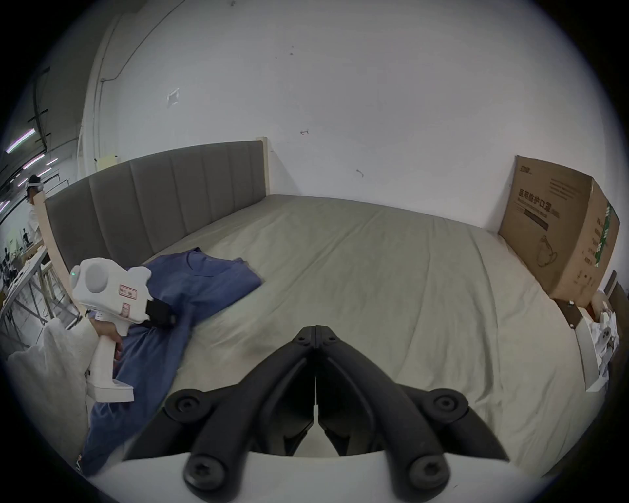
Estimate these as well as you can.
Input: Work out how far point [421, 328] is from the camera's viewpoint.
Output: Relative to the camera, point [421, 328] sits at a depth of 0.299 m.
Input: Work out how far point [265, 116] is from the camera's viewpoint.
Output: Relative to the camera, point [265, 116] sits at a depth of 0.940 m.
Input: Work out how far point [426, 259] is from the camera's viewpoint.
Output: Relative to the camera, point [426, 259] sits at a depth of 0.503 m.
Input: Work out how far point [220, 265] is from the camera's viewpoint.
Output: Relative to the camera, point [220, 265] sits at a depth of 0.445 m.
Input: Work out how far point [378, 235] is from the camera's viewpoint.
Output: Relative to the camera, point [378, 235] sits at a depth of 0.633 m.
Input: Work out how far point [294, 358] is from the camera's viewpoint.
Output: Relative to the camera, point [294, 358] sits at a depth of 0.075 m.
